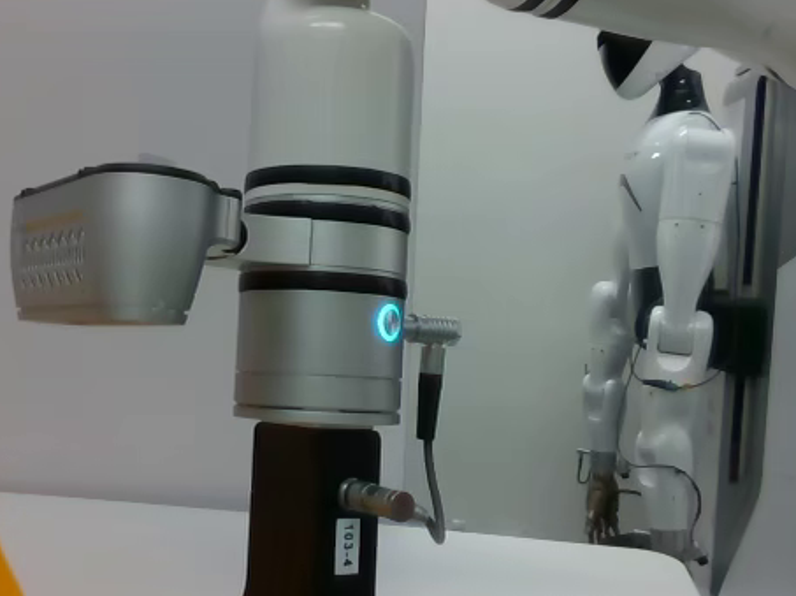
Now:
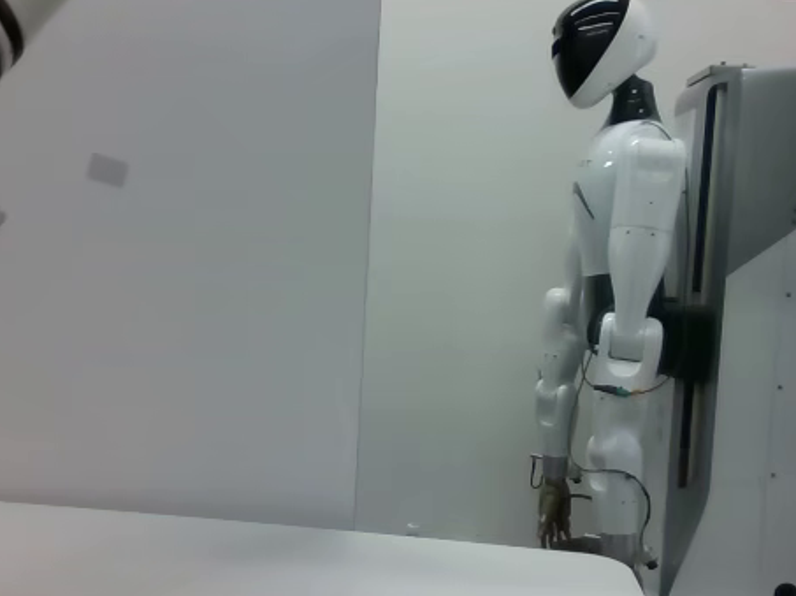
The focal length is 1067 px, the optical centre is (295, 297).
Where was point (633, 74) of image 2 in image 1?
[680, 64]
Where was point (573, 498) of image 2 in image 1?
[622, 493]
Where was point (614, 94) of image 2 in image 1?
[661, 84]
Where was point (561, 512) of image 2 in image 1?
[609, 508]
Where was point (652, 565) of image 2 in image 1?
[703, 561]
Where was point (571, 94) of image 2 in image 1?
[618, 84]
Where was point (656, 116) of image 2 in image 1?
[704, 107]
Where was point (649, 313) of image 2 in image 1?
[699, 306]
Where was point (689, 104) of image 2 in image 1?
[739, 94]
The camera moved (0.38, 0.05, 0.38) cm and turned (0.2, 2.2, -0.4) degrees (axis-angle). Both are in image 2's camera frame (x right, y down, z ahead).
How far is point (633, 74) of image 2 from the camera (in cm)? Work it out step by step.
Match in image 1: (680, 64)
Lens distortion: small
Without the rotation = (680, 64) rotated by (-0.2, -2.2, 0.4) degrees = (636, 73)
Parallax in x = 636 - 633 = 3 px, too small to triangulate
Estimated depth ≈ 202.8 cm
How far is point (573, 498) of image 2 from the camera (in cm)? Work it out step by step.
Match in image 1: (622, 493)
Lens distortion: small
Without the rotation = (622, 493) rotated by (-0.2, -2.2, 0.4) degrees = (577, 497)
Parallax in x = 577 - 573 = 4 px, too small to triangulate
Estimated depth ≈ 246.9 cm
